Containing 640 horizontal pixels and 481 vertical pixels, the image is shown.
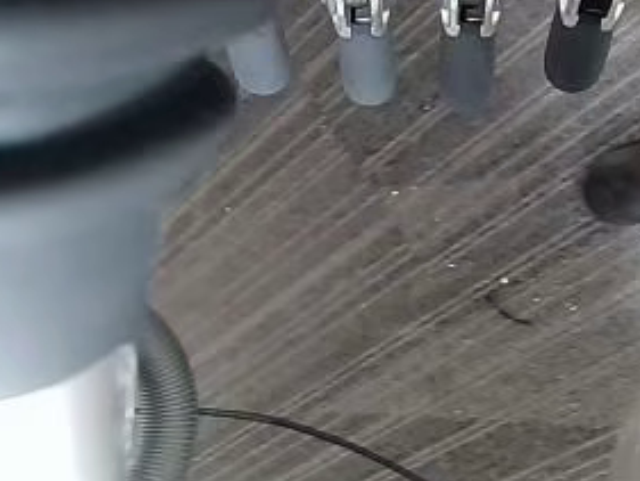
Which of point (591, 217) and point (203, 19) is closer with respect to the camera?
point (203, 19)

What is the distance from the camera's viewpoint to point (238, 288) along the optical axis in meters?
0.78

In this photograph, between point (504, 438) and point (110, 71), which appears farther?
point (504, 438)

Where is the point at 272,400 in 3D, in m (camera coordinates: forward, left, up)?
(0.825, 0.049, -0.173)

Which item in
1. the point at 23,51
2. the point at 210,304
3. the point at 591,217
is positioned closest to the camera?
the point at 23,51

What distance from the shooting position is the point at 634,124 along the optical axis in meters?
0.55

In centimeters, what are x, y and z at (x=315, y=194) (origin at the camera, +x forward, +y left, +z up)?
(69.9, 0.3, 4.5)

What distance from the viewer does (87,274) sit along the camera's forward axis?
66mm

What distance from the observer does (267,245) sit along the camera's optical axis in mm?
745

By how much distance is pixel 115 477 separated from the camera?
9.0 cm

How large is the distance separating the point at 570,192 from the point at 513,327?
5.72 inches

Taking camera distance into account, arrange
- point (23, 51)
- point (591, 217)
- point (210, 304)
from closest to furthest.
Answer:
point (23, 51), point (591, 217), point (210, 304)

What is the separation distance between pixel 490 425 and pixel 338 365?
6.52 inches

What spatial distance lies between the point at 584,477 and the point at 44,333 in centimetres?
73.5

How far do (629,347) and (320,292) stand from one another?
0.30 metres

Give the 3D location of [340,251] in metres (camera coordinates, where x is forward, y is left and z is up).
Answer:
(0.713, -0.022, -0.011)

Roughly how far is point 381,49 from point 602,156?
0.44 metres

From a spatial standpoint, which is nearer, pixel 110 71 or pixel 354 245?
pixel 110 71

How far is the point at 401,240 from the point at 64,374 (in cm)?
61.5

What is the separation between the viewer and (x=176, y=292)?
81.8 cm

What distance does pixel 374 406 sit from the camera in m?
0.77

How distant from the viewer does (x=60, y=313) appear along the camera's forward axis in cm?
6.7

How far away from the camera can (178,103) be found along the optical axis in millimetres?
64
